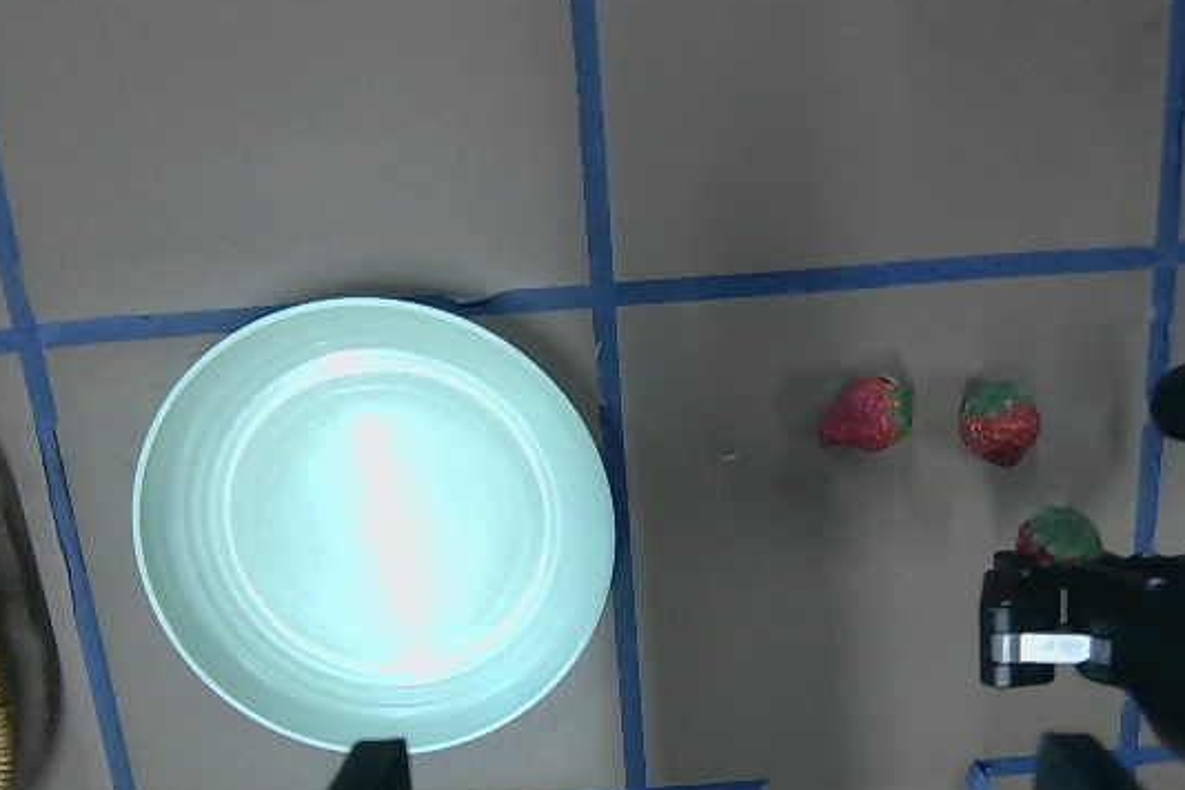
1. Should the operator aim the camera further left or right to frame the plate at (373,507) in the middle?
left
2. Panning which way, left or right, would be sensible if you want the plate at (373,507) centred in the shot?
left
